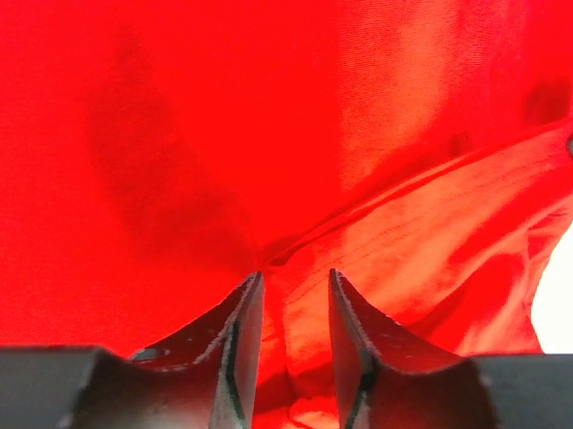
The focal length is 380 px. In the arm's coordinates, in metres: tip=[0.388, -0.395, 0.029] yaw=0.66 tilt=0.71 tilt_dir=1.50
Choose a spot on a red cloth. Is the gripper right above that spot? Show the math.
Red cloth: pixel (179, 147)
Going straight down, the gripper lands at: (280, 269)
Offset right in the image: about -0.035 m
Offset up in the image: about 0.054 m
Image right, in the arm's axes = (cos(yaw), sin(yaw)) = (cos(0.66), sin(0.66)) = (0.790, 0.613)
Image up, in the arm's axes = (-sin(yaw), cos(yaw)) = (-0.613, 0.790)
Move = offset right * image right + offset up * image up = -0.035 * (0.790, 0.613) + 0.054 * (-0.613, 0.790) = (-0.061, 0.021) m
Goal = tip + move = (0.388, -0.395) + (-0.061, 0.021) = (0.327, -0.374) m
Length of the move = sqrt((-0.061)^2 + 0.021^2) = 0.065 m
Lined up (within 0.02 m)? 0.065 >= 0.02, so no
